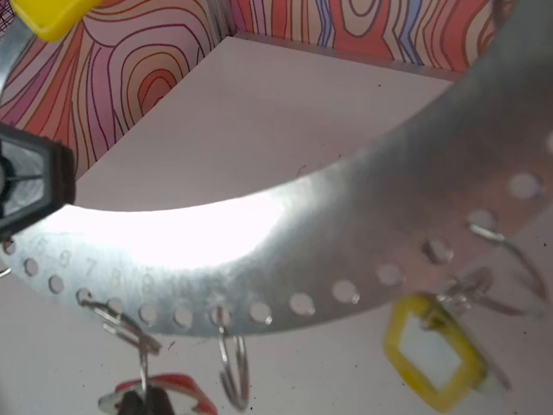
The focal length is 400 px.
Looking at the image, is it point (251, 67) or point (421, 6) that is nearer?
point (421, 6)

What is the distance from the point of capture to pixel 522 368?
1.329 ft

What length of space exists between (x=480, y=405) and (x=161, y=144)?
478mm

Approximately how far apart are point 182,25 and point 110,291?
2.392ft

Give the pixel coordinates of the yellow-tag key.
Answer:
[435, 365]

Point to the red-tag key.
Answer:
[187,391]

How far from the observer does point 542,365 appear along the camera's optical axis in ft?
1.333

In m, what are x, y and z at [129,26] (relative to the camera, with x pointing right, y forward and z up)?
(-0.251, 0.642, 0.298)

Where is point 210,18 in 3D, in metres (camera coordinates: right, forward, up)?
(-0.131, 0.784, 0.355)

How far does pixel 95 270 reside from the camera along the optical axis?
11.8 centimetres

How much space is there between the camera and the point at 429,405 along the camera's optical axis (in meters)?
0.389

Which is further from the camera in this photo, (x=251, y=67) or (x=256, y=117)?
(x=251, y=67)

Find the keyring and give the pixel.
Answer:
(455,139)

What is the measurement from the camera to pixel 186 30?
0.753 metres

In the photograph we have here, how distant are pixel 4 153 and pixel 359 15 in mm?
658

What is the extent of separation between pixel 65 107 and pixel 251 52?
35.0 centimetres

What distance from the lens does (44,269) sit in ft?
0.390

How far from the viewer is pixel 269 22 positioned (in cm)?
75.7

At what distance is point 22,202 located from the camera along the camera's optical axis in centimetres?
8.2
